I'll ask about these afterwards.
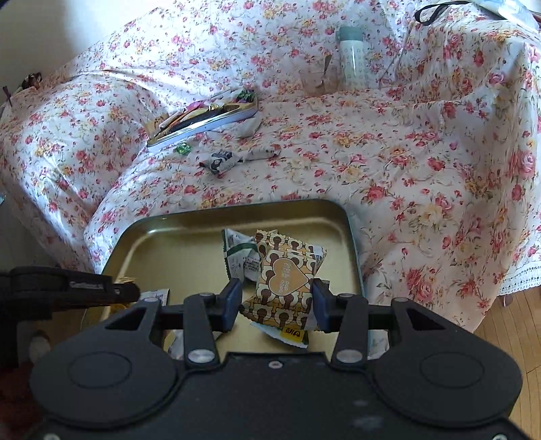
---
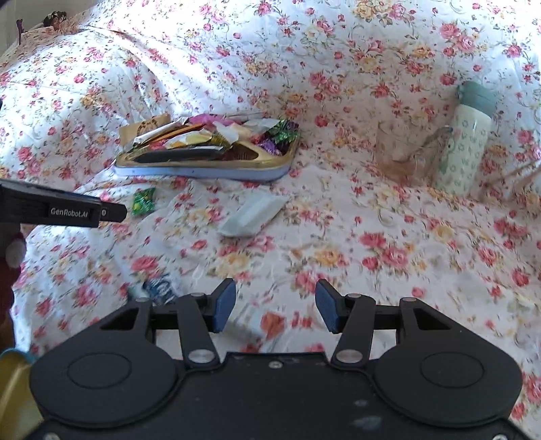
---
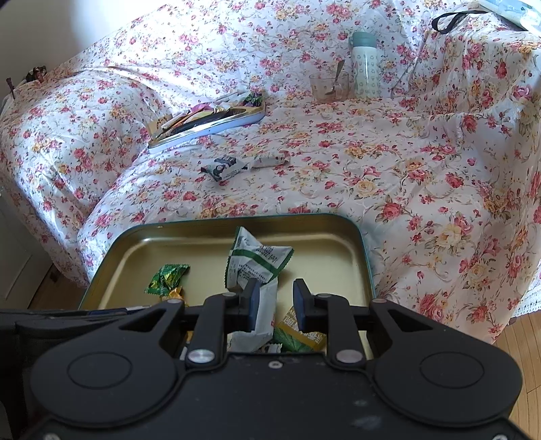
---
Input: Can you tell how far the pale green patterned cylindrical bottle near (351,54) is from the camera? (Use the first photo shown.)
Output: 19.6 inches.
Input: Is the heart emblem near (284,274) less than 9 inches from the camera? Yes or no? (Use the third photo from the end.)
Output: Yes.
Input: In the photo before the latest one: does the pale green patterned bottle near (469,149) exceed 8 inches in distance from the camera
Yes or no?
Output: Yes.
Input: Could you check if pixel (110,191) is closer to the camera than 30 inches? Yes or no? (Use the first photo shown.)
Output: Yes.
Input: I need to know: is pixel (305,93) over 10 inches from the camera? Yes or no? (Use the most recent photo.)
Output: Yes.
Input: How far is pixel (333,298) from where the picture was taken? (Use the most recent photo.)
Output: 3.6 inches.
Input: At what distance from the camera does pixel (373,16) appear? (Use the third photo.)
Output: 16.3 inches.
